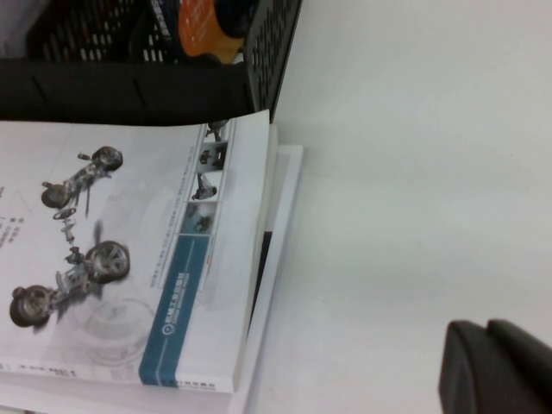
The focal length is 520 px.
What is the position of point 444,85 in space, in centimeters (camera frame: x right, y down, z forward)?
(14.6, -11.4, 45.2)

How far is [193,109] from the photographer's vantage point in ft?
1.257

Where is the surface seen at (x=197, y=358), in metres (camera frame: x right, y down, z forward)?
(-0.043, 0.077, 0.289)

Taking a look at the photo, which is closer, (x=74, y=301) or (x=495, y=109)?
(x=74, y=301)

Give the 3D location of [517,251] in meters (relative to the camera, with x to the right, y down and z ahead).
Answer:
(0.160, 0.022, 0.349)

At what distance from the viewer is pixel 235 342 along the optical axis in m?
0.292

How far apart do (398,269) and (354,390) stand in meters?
0.087

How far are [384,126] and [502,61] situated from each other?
0.131 m

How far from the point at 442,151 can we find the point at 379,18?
0.184 m

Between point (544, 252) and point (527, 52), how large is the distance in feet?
0.700

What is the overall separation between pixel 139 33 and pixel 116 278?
294 mm

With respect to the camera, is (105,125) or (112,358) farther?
(105,125)

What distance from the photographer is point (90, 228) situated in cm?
34.7

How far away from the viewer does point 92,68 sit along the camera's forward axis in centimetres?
36.7

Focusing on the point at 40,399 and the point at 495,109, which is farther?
the point at 495,109

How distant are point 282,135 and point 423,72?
14.1cm

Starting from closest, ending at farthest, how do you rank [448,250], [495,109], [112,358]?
[112,358] → [448,250] → [495,109]

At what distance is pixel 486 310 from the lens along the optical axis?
0.326 m

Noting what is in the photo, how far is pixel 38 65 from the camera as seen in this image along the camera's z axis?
0.372m

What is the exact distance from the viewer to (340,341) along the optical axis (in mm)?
323

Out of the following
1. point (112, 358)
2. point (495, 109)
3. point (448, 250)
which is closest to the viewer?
point (112, 358)

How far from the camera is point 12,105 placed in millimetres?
415

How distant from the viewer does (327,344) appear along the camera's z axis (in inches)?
12.68
